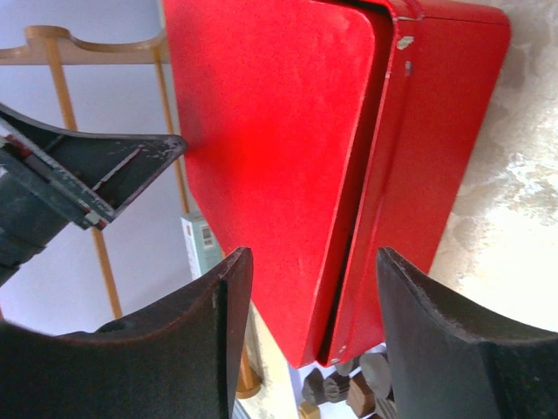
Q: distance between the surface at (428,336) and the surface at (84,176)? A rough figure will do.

276 millimetres

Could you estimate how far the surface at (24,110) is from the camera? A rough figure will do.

578 millimetres

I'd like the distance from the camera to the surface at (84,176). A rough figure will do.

288 millimetres

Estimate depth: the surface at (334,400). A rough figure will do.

327 millimetres

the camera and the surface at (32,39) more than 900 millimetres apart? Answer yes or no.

no

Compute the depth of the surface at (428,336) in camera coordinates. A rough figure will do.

77 millimetres

